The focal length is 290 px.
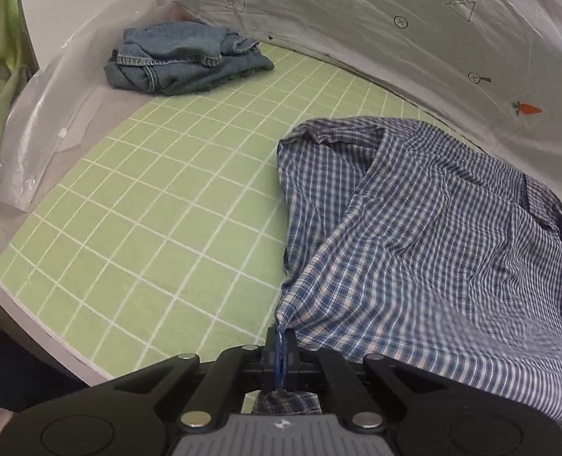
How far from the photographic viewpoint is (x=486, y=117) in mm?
496

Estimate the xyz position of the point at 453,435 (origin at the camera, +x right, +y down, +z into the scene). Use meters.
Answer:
(0.038, 0.044, 0.042)

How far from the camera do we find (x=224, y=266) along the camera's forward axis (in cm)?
25.2

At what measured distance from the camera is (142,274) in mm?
232

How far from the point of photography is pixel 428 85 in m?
0.52

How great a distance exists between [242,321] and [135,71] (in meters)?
0.43

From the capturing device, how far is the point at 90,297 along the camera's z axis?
210 mm

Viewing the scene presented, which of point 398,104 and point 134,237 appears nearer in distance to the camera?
point 134,237

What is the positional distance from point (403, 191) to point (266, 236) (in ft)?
0.54

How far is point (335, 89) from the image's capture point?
1.615 ft

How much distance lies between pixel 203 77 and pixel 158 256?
301 millimetres

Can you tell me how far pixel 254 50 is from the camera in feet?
1.49

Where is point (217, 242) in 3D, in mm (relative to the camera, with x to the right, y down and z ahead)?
(-58, 13, 264)

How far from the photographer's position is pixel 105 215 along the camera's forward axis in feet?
0.85

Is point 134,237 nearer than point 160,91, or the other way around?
point 134,237

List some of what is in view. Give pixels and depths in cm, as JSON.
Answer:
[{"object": "green grid mat", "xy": [146, 225], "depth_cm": 26.1}]

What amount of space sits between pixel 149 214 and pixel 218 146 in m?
0.12

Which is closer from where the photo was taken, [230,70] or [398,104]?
[230,70]
